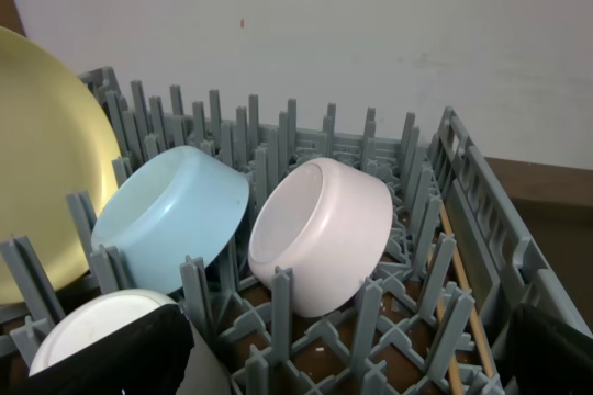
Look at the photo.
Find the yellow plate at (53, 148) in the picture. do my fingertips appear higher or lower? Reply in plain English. The fingertips are lower in the picture.
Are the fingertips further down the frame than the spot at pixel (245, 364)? No.
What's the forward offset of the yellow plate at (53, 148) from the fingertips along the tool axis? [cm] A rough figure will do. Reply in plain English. Around 20 centimeters to go.
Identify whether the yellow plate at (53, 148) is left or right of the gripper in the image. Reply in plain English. left
